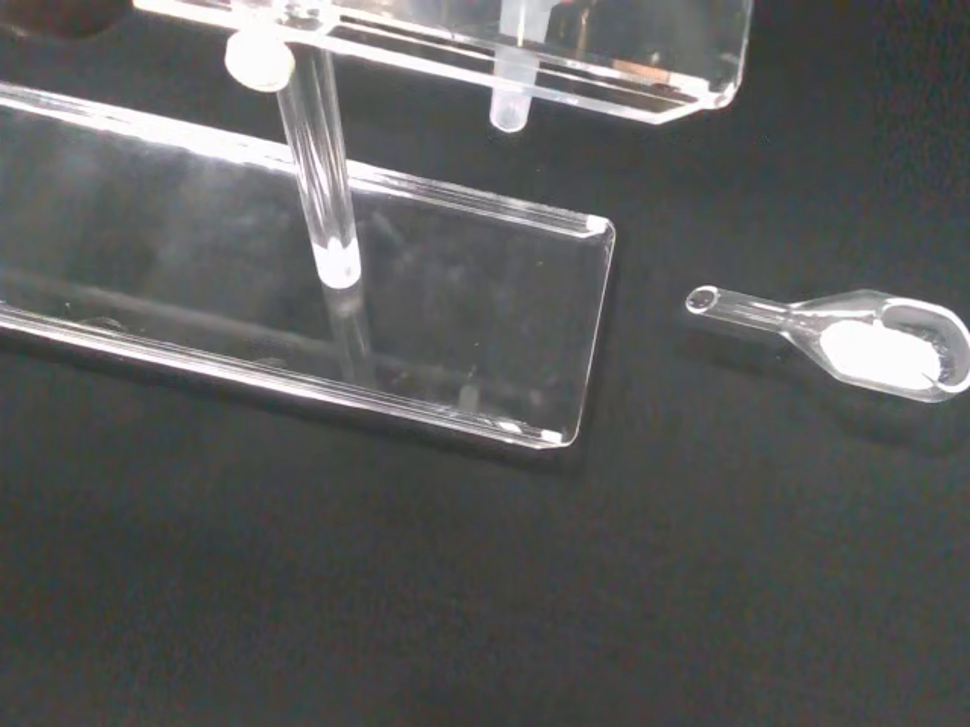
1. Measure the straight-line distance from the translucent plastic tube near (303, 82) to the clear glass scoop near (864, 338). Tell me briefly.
About 22.8 cm.
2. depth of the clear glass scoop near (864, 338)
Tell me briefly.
The camera is 35.0 cm from the clear glass scoop near (864, 338).
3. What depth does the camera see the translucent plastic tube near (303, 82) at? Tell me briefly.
Around 23.8 cm.
